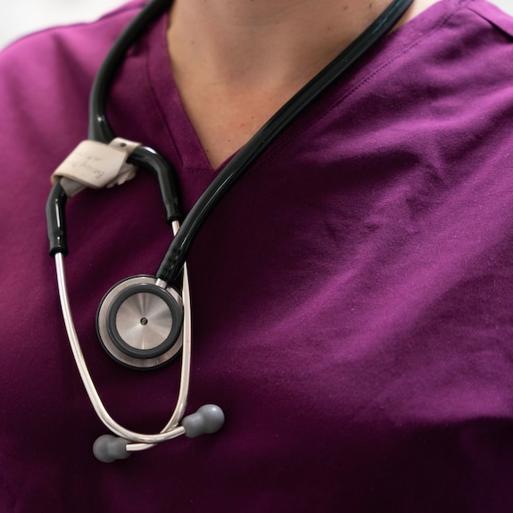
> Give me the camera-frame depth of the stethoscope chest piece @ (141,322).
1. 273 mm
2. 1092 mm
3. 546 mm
3
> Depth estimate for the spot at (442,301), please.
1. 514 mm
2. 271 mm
1
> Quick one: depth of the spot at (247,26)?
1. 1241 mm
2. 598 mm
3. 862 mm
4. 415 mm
2
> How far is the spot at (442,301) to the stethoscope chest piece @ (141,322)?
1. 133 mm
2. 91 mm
1
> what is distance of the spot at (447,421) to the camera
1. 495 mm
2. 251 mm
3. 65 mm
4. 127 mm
1
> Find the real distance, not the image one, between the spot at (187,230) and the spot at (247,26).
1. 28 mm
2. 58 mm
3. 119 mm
3
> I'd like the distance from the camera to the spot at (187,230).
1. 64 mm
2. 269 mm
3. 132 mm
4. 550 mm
4
